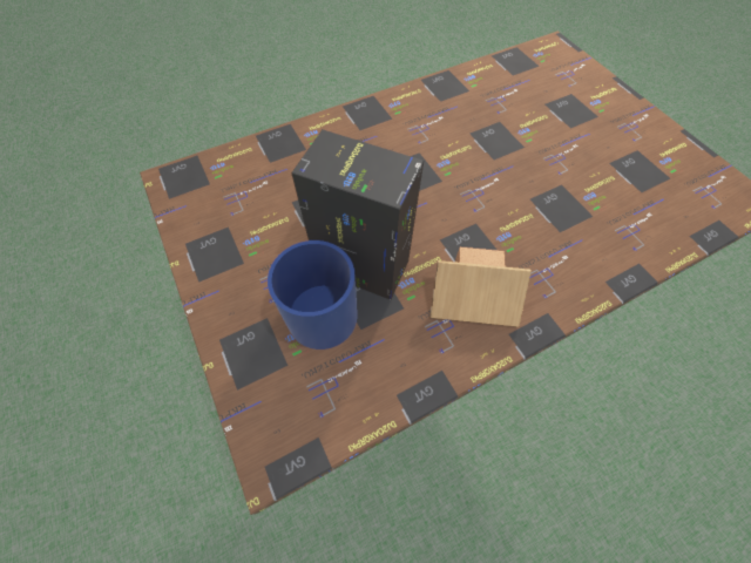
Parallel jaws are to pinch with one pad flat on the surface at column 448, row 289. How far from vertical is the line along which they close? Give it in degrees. 47
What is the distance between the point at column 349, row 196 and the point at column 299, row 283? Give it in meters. 0.17
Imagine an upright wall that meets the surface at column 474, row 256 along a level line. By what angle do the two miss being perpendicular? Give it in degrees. 0
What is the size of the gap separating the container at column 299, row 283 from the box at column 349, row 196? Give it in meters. 0.01
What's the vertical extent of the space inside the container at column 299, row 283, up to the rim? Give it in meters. 0.10
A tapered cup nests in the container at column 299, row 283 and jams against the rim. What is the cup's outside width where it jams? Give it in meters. 0.08
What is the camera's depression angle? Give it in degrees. 62
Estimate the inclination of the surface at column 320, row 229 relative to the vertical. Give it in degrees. 0
